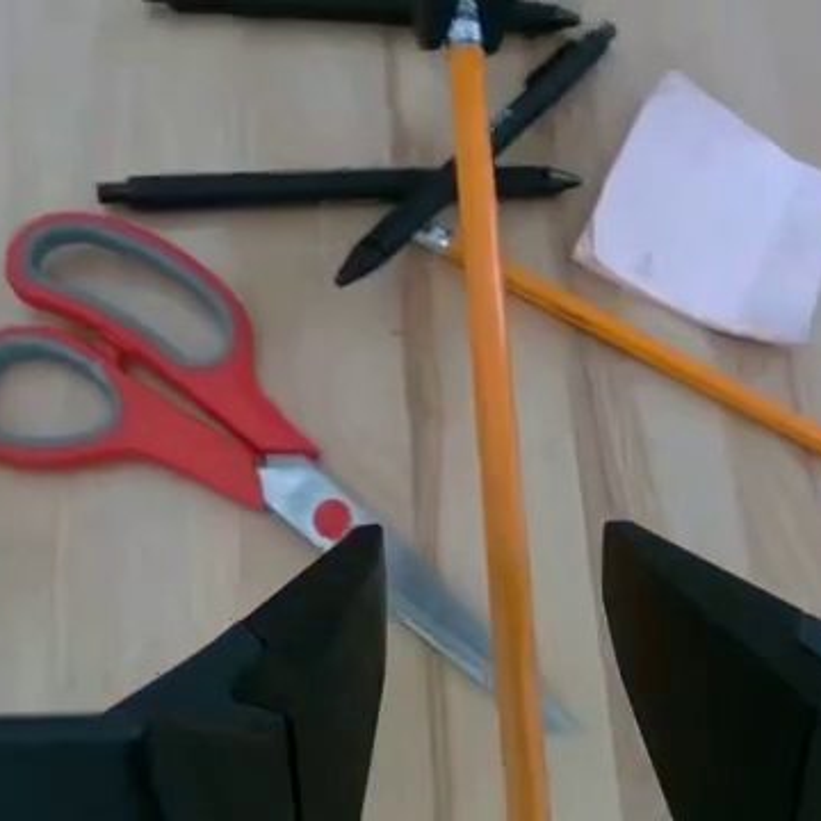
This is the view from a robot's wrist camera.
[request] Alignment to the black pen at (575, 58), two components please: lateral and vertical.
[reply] Before approaching the black pen at (575, 58), the arm must first move 1.6 inches to the right and 3.3 inches up.
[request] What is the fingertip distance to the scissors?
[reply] Straight-line range from the fingertips to the scissors: 3.9 inches.
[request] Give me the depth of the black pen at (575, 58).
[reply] The black pen at (575, 58) has a depth from the camera of 9.4 inches.
